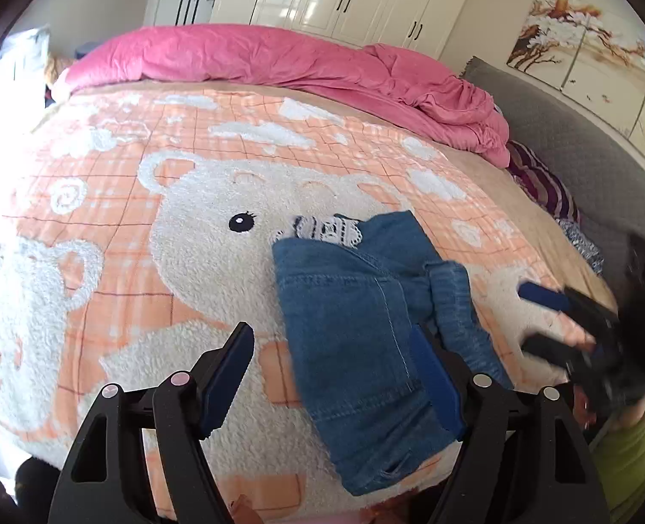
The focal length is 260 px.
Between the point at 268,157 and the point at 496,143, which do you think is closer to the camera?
the point at 268,157

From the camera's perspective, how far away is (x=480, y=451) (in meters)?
0.042

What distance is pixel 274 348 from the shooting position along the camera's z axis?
17.8 cm

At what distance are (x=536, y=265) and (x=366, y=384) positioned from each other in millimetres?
482

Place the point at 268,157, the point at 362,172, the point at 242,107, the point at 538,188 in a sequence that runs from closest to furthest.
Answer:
the point at 268,157 < the point at 362,172 < the point at 242,107 < the point at 538,188

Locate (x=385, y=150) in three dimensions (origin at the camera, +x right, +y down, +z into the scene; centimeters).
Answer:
(12.8, -22.9, 49.7)

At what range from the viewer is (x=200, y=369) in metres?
0.080

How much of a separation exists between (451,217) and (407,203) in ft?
0.309

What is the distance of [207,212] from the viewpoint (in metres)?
0.249

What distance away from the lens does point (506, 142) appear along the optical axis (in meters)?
0.956

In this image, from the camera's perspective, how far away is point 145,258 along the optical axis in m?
0.189

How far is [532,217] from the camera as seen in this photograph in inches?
24.70

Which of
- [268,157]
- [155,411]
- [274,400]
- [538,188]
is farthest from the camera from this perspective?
[538,188]

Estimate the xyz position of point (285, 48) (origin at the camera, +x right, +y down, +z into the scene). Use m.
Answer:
(-0.118, -0.655, 0.606)

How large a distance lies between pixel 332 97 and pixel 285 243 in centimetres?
69.2

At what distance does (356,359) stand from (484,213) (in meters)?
0.442

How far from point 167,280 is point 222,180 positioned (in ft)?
0.502

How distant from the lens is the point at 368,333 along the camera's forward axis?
165 millimetres

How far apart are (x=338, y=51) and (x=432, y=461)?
1.024m

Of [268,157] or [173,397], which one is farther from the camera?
[268,157]

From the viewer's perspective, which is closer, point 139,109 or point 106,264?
point 106,264

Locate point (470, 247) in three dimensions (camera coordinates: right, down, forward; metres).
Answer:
(0.225, -0.022, 0.355)

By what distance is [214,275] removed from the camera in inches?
7.96
